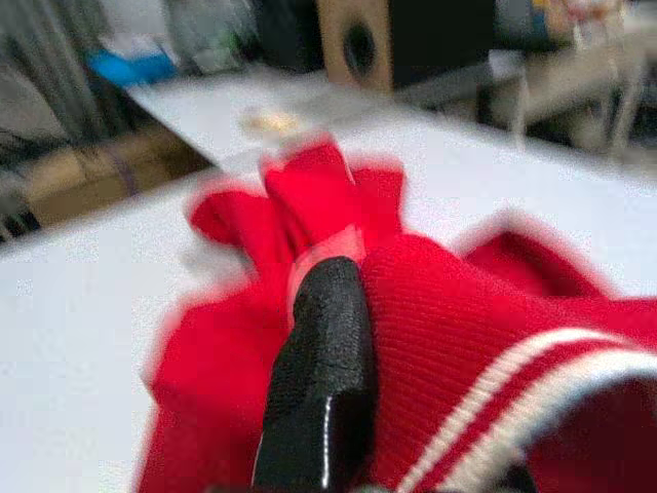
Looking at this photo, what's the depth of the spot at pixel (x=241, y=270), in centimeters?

40.6

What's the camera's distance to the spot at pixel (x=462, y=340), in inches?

2.2

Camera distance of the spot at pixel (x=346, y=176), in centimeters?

43.3

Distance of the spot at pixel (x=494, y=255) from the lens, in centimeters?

24.5

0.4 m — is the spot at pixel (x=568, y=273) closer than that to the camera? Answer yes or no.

yes

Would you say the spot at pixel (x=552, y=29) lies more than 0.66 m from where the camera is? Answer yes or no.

yes

